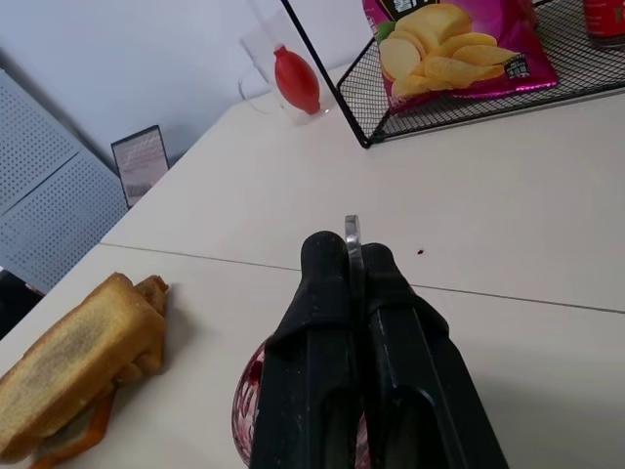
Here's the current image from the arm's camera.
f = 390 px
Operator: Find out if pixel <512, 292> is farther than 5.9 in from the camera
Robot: Yes
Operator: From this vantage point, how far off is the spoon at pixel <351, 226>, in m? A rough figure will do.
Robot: 0.10 m
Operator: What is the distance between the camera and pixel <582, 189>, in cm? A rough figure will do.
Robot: 21 cm
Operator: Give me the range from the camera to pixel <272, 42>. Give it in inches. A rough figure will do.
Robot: 18 in
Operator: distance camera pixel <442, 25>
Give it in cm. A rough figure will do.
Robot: 27 cm
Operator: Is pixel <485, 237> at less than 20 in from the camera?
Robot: Yes
